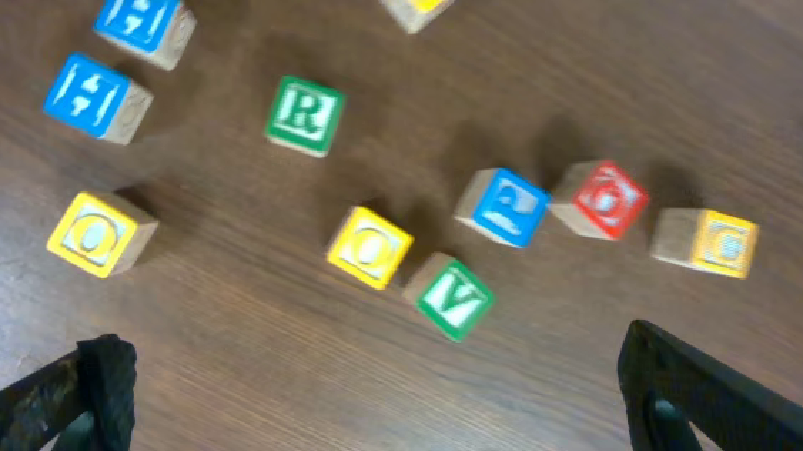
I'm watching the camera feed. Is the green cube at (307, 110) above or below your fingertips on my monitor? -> The green cube at (307, 110) appears above the fingertips in the image.
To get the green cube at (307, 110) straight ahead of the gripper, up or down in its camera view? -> Up.
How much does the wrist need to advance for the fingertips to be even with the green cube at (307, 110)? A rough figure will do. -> Roughly 6 inches.
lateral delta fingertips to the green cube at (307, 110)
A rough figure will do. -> 1 inch left.
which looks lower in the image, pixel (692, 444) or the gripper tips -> Pixel (692, 444) is lower in the image.
